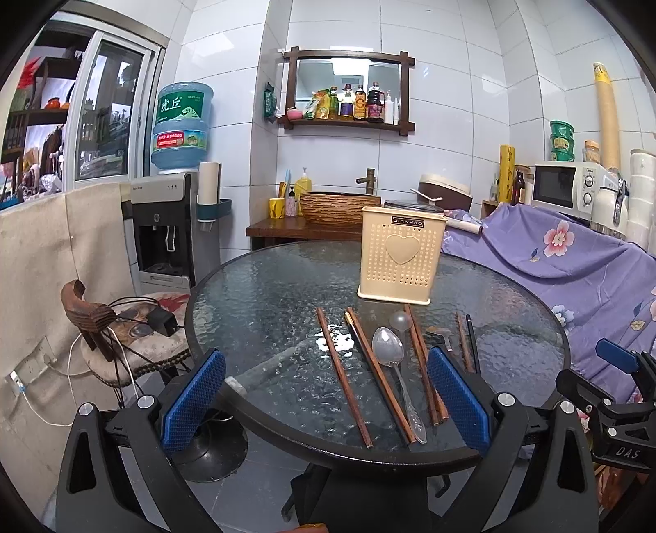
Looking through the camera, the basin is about one thousand twelve millimetres away.
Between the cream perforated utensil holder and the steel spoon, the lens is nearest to the steel spoon.
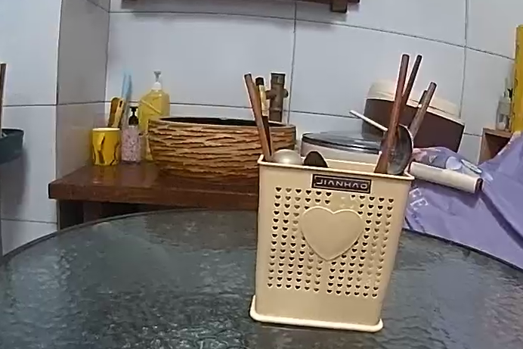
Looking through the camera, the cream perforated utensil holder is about four hundred twenty millimetres away.
